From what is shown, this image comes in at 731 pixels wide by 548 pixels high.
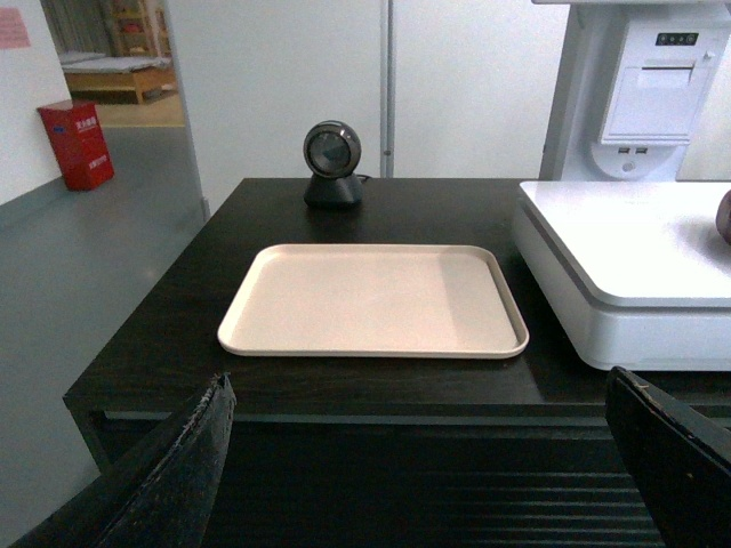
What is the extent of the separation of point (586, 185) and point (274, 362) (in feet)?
1.465

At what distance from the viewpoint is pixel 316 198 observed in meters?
0.750

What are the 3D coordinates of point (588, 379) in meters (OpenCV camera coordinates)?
(0.186, 0.084, 0.404)

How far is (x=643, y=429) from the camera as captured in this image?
8.7 centimetres

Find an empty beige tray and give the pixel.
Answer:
[367,343]

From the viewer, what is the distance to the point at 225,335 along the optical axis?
449mm

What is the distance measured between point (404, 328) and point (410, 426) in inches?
4.29

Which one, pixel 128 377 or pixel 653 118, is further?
pixel 653 118

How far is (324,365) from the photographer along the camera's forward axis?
16.83 inches

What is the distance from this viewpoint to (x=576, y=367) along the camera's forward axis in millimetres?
418

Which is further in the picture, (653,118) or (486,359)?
(653,118)

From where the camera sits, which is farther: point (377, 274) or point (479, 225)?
point (479, 225)

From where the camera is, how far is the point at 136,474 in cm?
7.0

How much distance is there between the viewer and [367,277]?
0.560 m

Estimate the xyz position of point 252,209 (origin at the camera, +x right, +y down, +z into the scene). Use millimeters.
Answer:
(-206, -124, 759)

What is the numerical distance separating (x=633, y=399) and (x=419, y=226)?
616 millimetres

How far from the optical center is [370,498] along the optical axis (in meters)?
0.434
